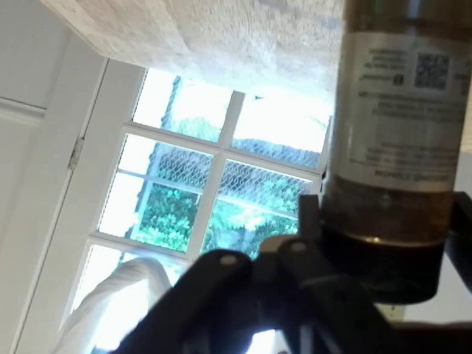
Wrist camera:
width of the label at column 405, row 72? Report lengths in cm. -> around 3.8 centimeters
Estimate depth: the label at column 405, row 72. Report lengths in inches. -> around 5.1 inches
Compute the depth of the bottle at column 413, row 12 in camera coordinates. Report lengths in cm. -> around 12.7 centimeters
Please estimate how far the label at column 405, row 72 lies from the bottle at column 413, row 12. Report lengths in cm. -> around 1.6 centimeters
